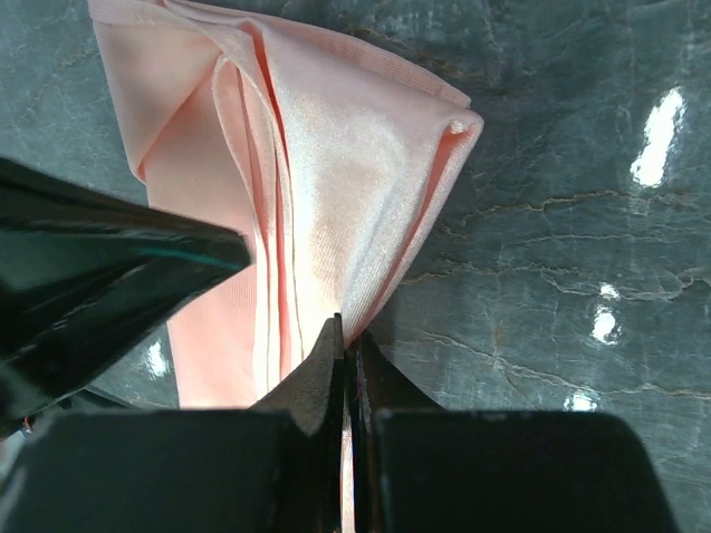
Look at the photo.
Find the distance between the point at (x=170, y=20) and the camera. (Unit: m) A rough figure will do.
0.16 m
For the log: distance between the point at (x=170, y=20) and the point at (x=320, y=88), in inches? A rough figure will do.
3 in
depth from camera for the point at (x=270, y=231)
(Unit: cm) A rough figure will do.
18 cm
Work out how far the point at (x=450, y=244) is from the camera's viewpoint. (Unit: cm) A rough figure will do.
16 cm
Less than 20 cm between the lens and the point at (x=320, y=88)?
yes
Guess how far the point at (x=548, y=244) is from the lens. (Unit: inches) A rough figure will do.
6 in
